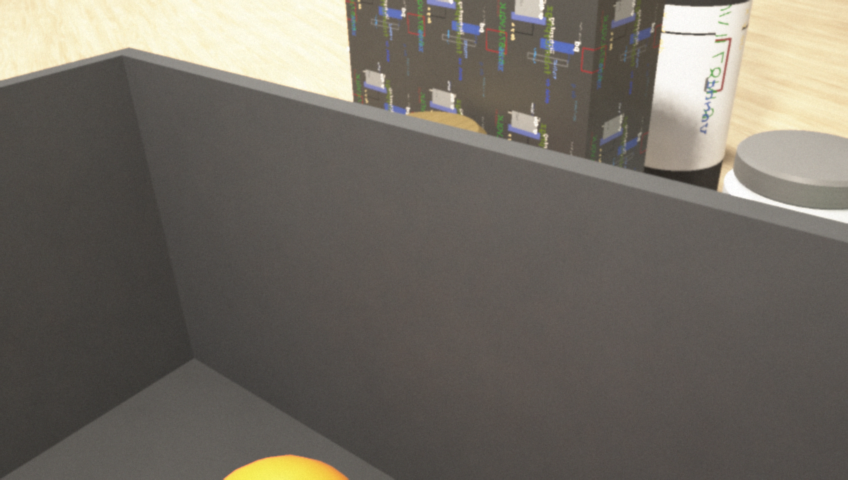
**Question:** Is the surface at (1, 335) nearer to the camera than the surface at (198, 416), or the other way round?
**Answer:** surface at (1, 335)

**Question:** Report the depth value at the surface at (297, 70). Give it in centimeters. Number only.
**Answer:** 87.8

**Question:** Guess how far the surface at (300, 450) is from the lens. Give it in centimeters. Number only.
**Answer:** 33.8

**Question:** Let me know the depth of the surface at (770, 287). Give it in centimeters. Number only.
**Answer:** 17.6

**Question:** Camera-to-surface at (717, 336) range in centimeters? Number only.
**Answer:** 19.1

